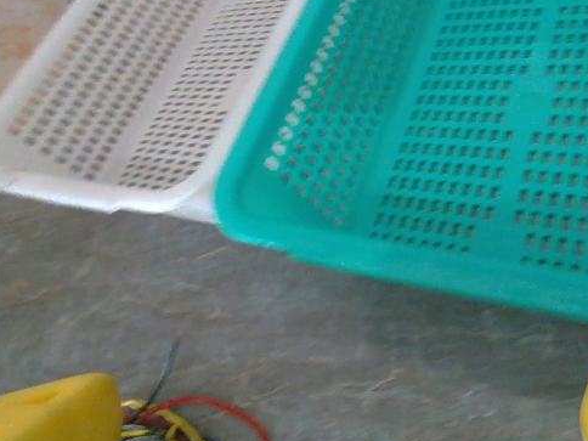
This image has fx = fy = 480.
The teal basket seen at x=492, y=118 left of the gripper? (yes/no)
No.
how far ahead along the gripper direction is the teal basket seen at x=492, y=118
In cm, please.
That'd be 26.3cm.
